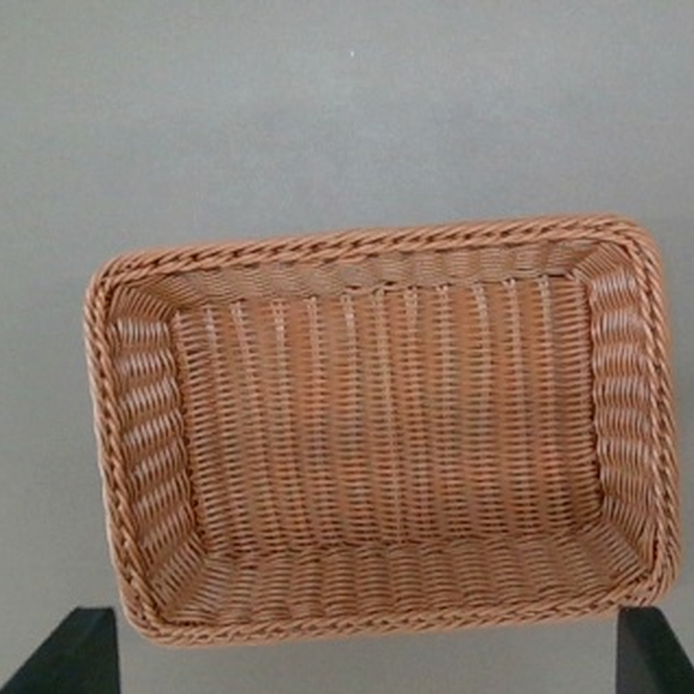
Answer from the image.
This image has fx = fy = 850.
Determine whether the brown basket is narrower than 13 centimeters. no
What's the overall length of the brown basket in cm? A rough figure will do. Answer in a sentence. At full length, the brown basket measures close to 34 centimeters.
